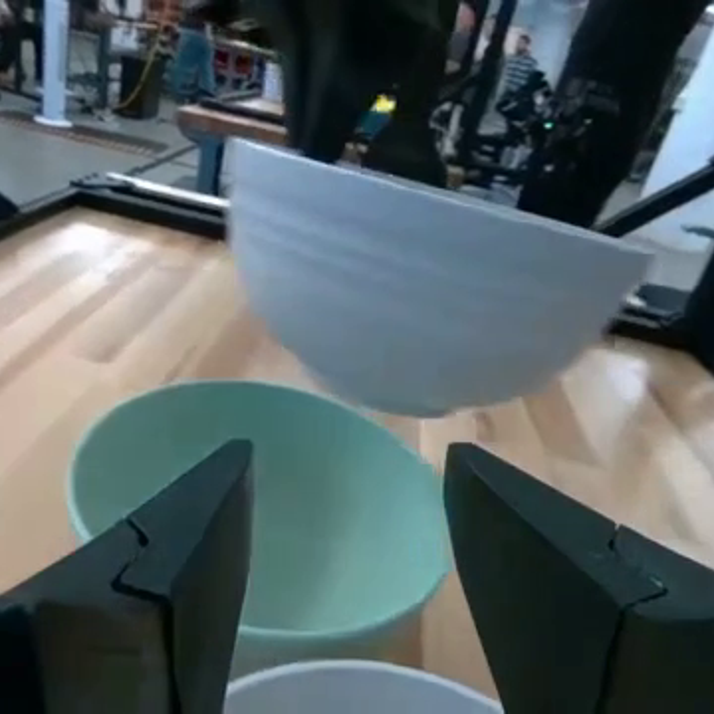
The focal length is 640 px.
| Gripper-view vertical move to the bowl at column 348, row 562 | down |
| the bowl at column 348, row 562 along-axis offset from the gripper tips | 14.2 centimeters |
